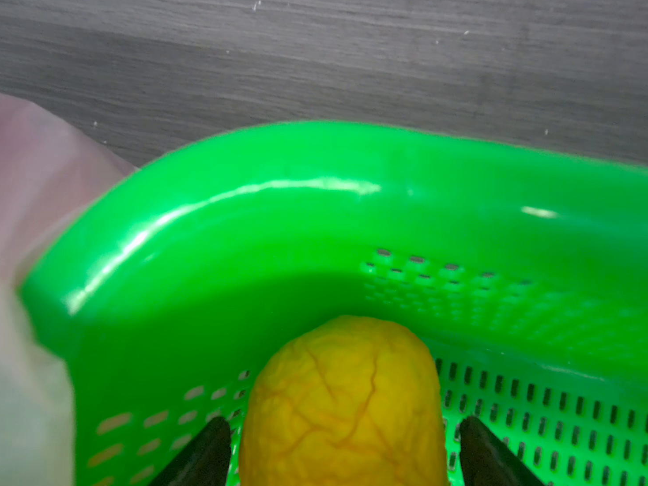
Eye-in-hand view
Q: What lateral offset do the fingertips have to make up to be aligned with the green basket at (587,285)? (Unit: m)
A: right: 0.044 metres
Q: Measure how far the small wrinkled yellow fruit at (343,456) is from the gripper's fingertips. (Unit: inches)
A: 0.8 inches
